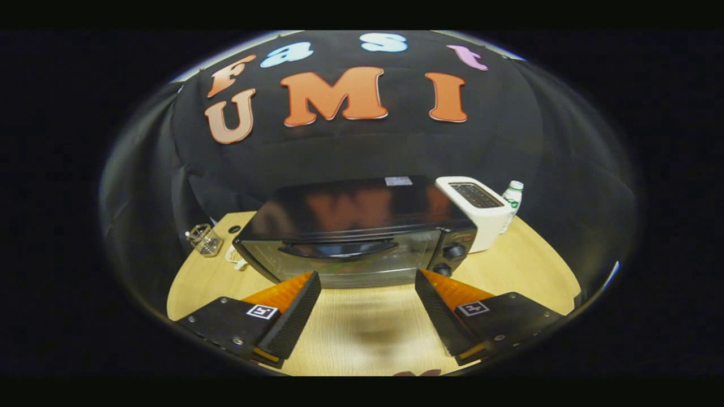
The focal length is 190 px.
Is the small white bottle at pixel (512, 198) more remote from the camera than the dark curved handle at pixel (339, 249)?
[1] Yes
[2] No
[1] Yes

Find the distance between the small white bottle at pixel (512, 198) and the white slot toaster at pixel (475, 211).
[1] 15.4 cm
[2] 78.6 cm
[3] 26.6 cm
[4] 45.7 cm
[1] 15.4 cm

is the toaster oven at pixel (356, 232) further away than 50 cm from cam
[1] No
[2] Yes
[1] No

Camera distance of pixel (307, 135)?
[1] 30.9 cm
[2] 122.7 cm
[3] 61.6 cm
[3] 61.6 cm

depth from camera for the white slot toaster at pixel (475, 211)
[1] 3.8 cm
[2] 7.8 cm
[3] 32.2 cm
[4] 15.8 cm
[3] 32.2 cm

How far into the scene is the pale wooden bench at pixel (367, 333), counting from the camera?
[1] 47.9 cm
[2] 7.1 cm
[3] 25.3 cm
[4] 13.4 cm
[3] 25.3 cm

